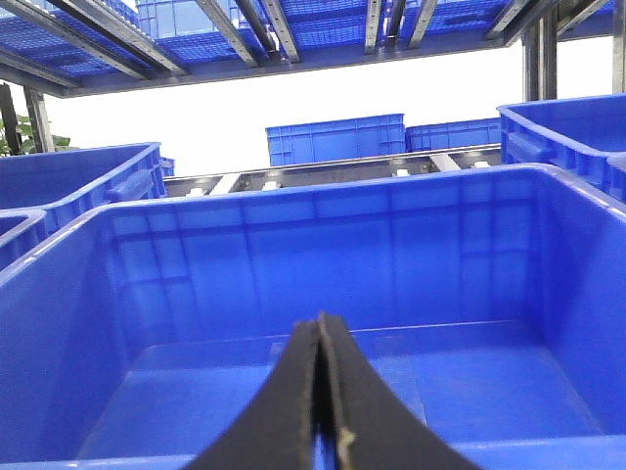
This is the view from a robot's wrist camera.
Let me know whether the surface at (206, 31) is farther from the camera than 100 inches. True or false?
False
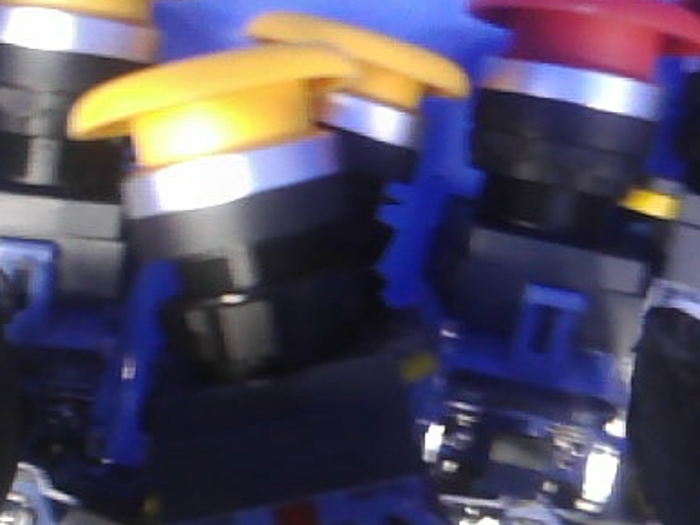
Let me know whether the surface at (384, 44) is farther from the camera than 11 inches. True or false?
False
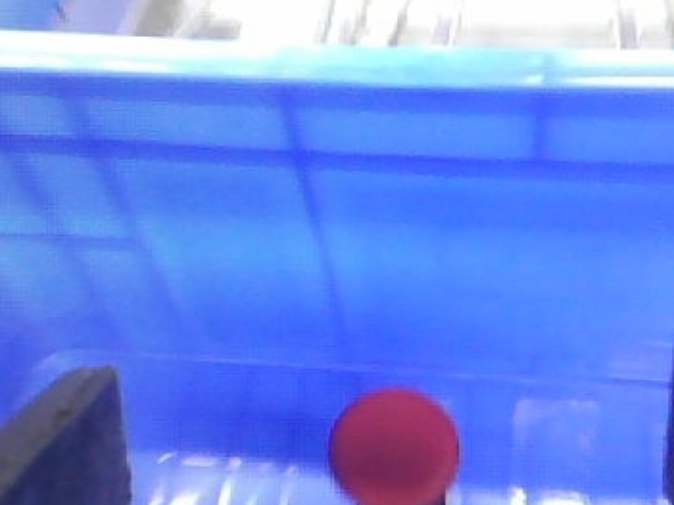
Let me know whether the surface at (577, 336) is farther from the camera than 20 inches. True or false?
False
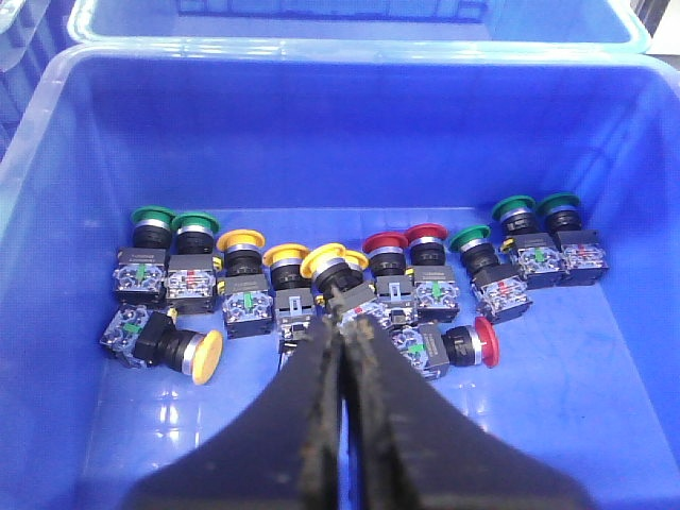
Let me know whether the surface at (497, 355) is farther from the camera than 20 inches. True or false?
False
